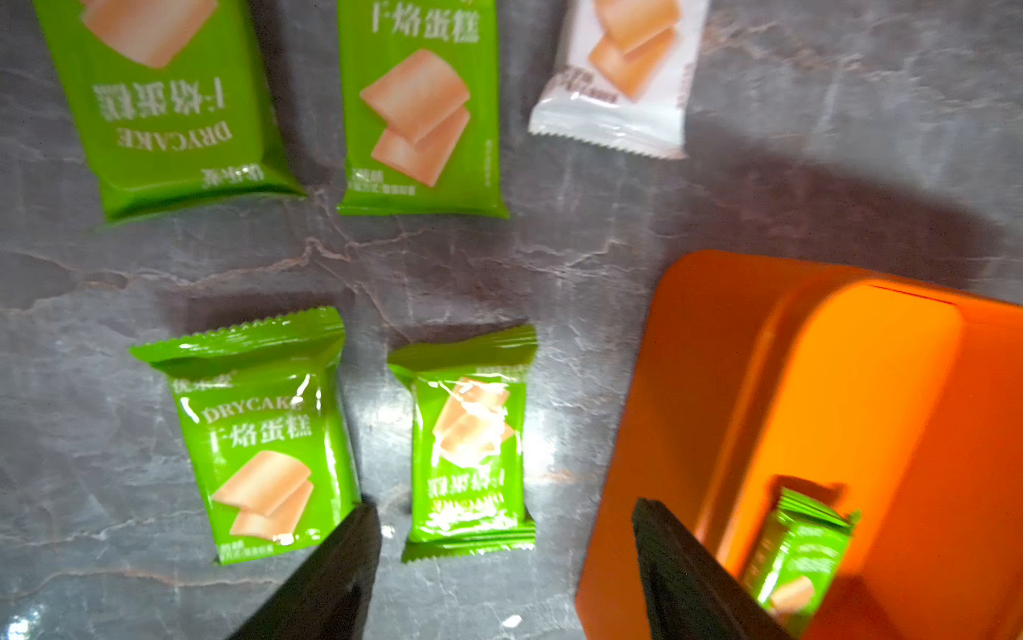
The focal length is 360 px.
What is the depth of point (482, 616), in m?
0.17
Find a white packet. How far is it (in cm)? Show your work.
Position in the image: (613, 101)
Opposite edges: (557, 60), (691, 80)
Apparent span = sqrt((691 - 557)^2 + (80 - 60)^2) = 135 px
Actual span ≈ 4.5 cm
Depth = focal length * actual span / apparent span = 360 * 4.5 / 135 = 12.0 cm
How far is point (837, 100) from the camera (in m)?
0.14
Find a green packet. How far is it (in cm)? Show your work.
Position in the image: (250, 376)
Opposite edges: (234, 326), (282, 552)
Apparent span = sqrt((282 - 234)^2 + (552 - 326)^2) = 231 px
Actual span ≈ 7.7 cm
Depth = focal length * actual span / apparent span = 360 * 7.7 / 231 = 12.0 cm
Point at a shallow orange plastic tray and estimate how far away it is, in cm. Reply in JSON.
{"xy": [836, 383], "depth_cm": 17.8}
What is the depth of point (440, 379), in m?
0.13
